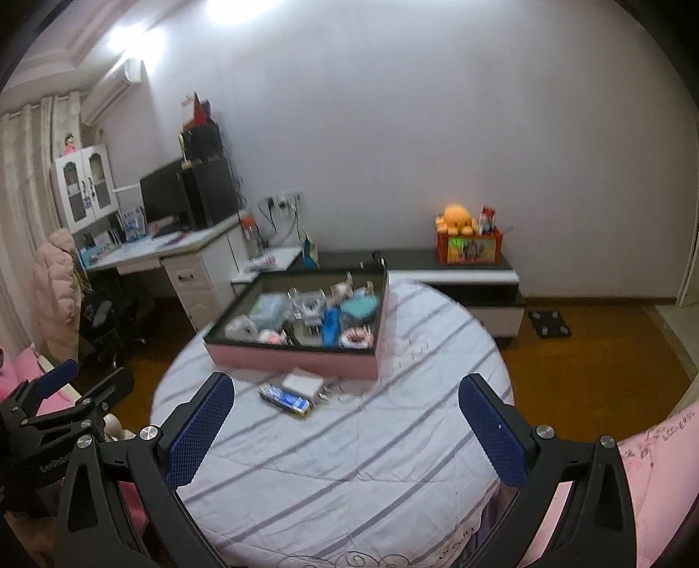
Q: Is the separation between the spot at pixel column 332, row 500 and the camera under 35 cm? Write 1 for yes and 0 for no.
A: 1
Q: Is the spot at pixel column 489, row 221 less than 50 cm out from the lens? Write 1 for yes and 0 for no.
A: 0
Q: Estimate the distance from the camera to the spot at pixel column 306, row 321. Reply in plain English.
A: 45 cm from the camera.
